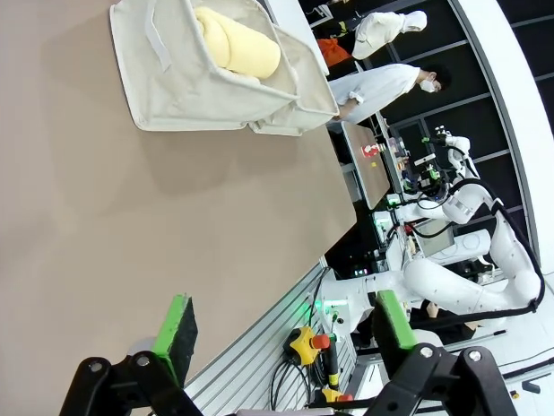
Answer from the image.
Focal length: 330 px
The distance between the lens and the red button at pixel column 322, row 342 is 77 cm.
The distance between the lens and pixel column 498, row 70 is 288 cm.
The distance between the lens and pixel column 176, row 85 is 36 cm.
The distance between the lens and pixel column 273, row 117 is 64 cm.
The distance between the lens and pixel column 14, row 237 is 22 cm.
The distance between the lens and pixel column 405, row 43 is 343 cm.
